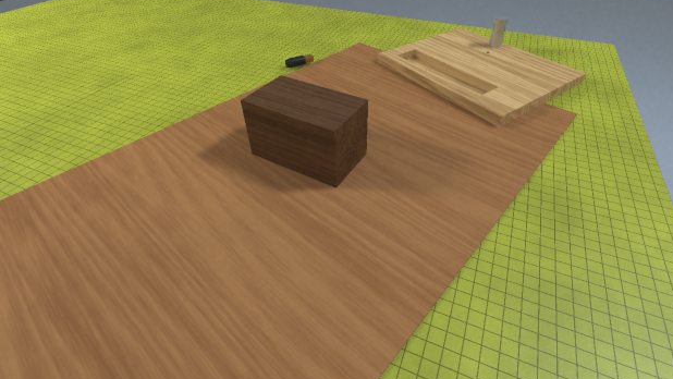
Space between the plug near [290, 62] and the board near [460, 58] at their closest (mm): 81
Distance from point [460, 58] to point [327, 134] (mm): 264
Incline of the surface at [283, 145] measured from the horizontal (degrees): 90
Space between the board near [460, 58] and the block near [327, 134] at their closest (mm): 128
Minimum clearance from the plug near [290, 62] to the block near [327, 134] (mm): 128
